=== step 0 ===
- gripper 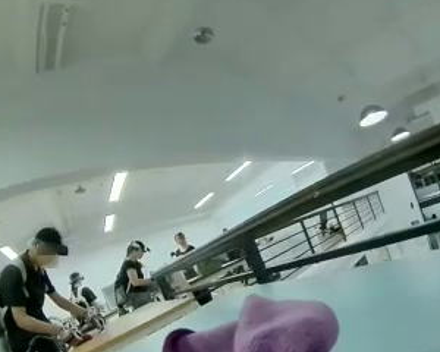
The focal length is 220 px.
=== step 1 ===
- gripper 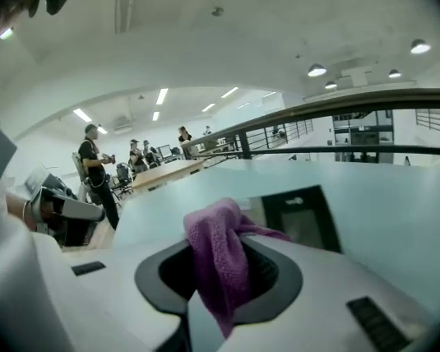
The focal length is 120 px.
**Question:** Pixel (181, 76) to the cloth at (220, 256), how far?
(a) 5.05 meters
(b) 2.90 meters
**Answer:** (b)

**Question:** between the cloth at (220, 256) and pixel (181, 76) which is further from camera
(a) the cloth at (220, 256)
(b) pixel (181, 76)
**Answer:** (b)

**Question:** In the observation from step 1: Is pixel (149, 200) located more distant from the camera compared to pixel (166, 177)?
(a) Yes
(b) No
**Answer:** (b)

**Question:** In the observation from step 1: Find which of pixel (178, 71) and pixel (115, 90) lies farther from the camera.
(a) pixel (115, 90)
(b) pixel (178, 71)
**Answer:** (b)

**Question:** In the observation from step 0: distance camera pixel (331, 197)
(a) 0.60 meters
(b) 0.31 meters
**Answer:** (a)

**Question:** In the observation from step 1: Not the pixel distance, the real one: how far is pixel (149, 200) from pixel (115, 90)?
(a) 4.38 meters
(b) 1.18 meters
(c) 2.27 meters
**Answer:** (c)

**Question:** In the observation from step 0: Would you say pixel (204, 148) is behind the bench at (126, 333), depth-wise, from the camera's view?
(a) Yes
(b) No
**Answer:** (a)

